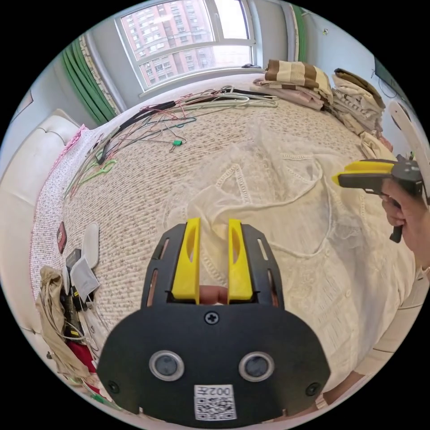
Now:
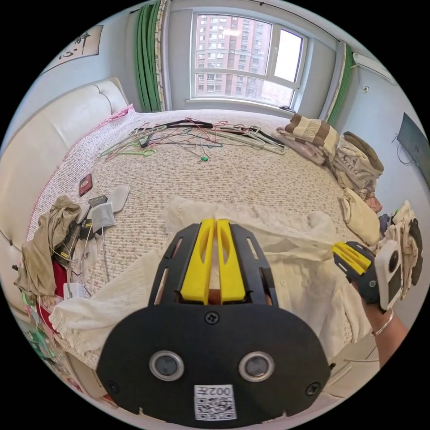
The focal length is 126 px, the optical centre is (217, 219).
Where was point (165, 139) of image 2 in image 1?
[123, 142]
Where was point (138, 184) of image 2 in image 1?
[105, 216]
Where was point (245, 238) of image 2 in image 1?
moved
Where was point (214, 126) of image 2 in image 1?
[177, 103]
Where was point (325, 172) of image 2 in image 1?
[328, 117]
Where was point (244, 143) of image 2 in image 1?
[223, 107]
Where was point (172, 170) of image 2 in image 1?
[139, 177]
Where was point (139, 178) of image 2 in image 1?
[105, 206]
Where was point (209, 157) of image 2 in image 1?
[183, 138]
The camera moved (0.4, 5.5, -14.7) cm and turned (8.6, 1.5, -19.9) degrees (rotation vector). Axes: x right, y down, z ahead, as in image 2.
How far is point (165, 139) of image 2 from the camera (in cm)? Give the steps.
Same point in image 1: (123, 142)
Lens distortion: too large to triangulate
Estimated depth ≈ 56.8 cm
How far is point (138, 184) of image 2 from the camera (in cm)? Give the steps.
Same point in image 1: (105, 216)
Lens distortion: too large to triangulate
Estimated depth ≈ 39.6 cm
